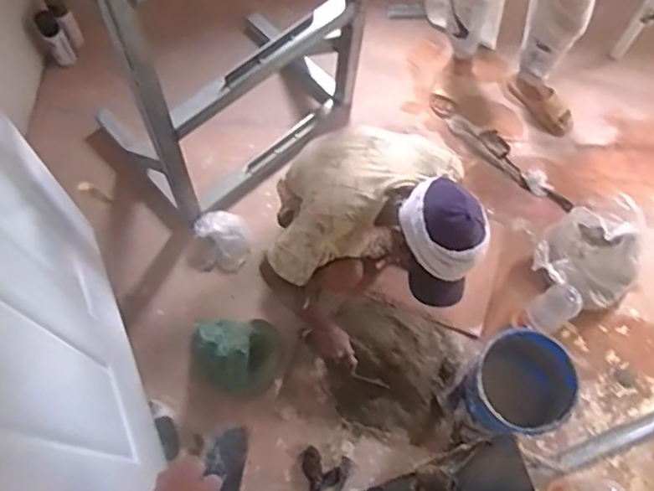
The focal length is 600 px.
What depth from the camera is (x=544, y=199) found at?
1.975 metres

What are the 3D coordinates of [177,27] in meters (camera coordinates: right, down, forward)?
(-0.555, -0.808, 2.217)

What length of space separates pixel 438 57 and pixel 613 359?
1.142 meters

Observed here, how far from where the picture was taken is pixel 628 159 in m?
2.088

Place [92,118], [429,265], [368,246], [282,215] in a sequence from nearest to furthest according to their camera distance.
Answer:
[429,265] → [368,246] → [282,215] → [92,118]

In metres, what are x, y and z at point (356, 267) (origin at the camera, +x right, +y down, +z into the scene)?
(0.073, 0.055, 1.487)

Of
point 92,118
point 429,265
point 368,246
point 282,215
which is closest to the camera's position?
point 429,265

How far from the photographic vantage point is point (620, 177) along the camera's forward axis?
1.970 metres

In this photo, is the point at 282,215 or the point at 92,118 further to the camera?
the point at 92,118

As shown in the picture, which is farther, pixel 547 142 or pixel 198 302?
pixel 547 142

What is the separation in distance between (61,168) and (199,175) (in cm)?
48.7

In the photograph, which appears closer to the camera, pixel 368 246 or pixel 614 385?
pixel 368 246

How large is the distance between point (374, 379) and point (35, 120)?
1.417 meters

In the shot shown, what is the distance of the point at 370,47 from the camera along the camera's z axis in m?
2.152

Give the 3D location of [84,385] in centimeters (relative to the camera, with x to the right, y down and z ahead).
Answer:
(-43.3, 24.9, 107.0)

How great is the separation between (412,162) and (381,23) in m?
0.992

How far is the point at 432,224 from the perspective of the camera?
1.208 meters

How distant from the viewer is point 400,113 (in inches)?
82.64

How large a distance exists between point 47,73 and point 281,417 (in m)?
1.383

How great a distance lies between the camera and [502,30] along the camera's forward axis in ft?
7.204

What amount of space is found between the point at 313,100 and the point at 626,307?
3.871 ft

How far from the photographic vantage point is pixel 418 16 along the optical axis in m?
2.160

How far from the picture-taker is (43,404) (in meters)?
1.025
